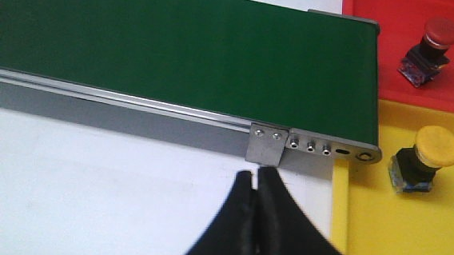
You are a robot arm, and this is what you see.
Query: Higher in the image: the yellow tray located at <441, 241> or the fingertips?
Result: the fingertips
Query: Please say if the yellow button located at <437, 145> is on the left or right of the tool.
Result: right
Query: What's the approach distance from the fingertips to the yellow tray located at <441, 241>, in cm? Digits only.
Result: 19.0
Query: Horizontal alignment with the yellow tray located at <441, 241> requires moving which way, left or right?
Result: right
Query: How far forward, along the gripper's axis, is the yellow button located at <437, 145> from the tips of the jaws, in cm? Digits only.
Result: 19.6
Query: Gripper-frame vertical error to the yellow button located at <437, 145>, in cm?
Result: 8.7 down
